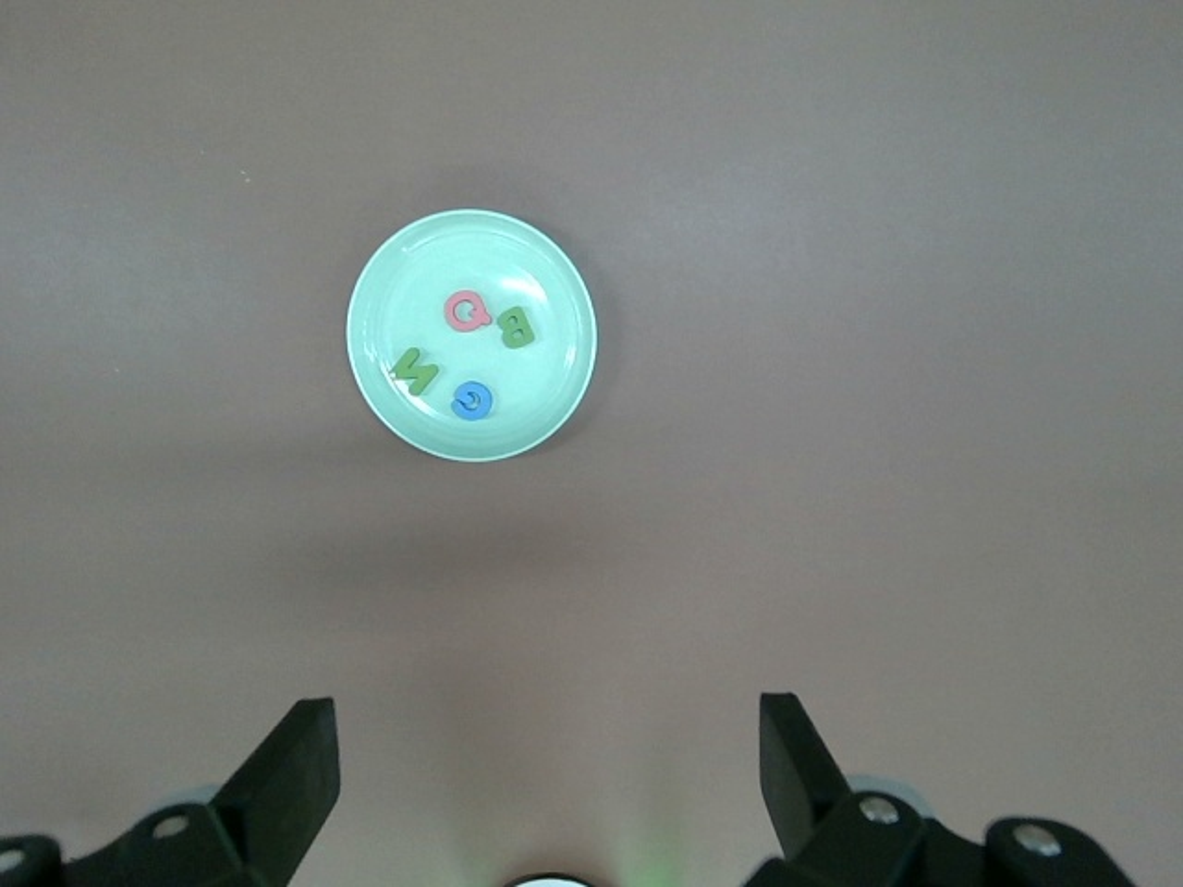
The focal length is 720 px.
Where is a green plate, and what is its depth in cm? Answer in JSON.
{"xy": [470, 328], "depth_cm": 58.7}
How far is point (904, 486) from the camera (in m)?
0.610
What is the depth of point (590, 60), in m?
0.552
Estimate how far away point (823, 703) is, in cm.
64.8
